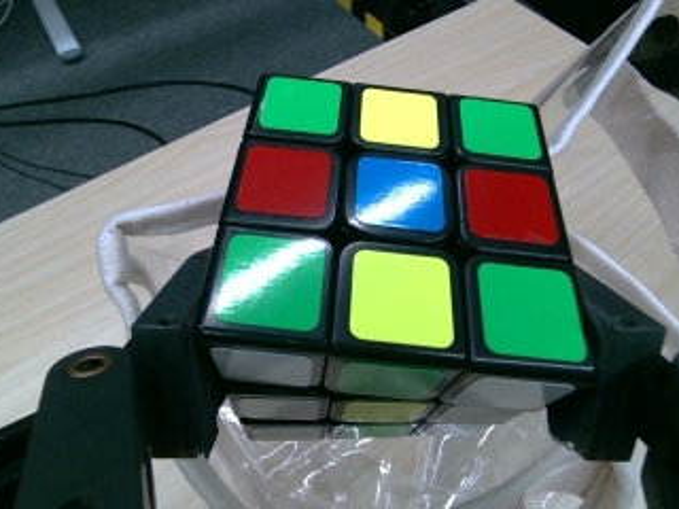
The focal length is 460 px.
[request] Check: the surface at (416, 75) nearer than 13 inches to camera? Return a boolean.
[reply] False
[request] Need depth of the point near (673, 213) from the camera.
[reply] 8.1 inches.
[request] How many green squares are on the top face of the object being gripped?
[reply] There are four green squares.
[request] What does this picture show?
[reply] A black gripper holds a colourful puzzle cube above clear plastic, with a light wooden surface and a dark grey floor behind it.
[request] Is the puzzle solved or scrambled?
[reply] It is not solved, as its colours are mixed.
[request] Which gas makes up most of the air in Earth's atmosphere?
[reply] Nitrogen
